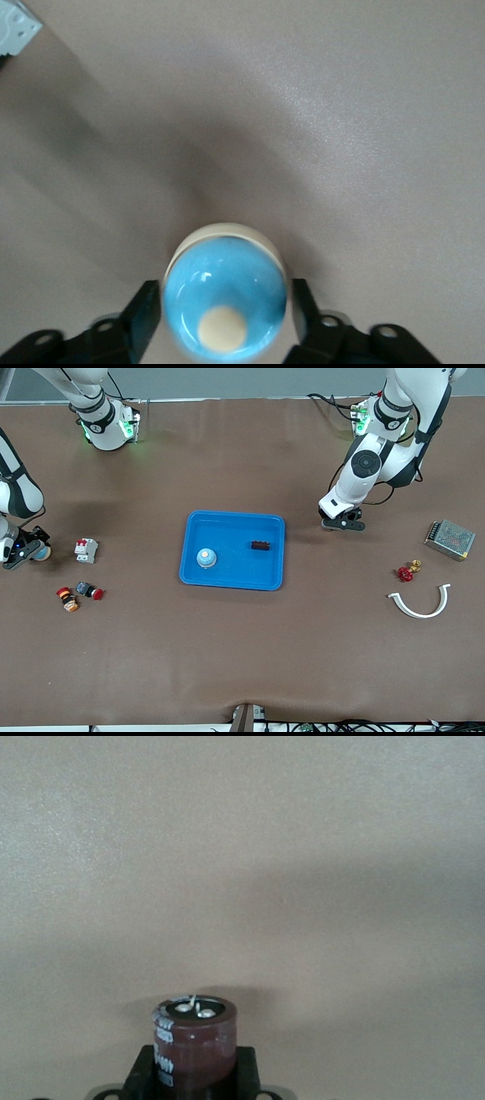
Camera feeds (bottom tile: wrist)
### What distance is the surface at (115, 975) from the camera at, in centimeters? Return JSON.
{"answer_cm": 16.7}

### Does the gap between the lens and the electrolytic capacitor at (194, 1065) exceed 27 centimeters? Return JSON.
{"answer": false}

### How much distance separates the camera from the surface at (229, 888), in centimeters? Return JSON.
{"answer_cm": 16.3}

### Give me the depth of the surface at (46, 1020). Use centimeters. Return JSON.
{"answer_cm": 16.9}

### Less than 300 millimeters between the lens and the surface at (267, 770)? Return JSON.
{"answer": true}

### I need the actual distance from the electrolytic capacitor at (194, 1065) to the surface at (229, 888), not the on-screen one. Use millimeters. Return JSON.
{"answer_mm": 72}

